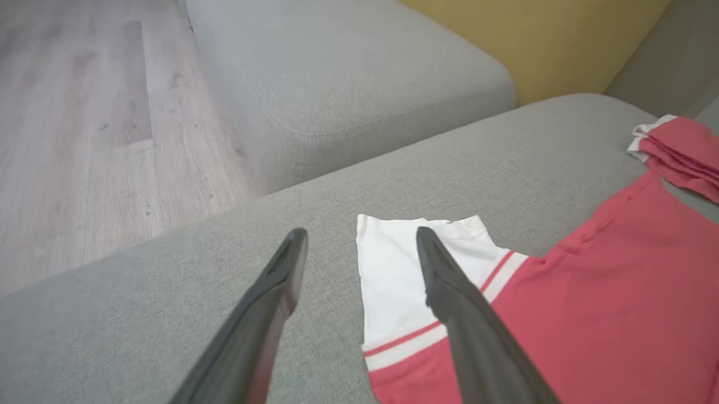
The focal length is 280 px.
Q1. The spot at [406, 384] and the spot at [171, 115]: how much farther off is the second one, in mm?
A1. approximately 783 millimeters

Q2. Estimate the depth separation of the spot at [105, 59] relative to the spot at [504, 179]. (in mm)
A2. approximately 878 millimeters

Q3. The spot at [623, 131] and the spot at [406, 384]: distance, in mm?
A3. approximately 495 millimeters

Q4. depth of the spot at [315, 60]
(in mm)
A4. approximately 498 millimeters

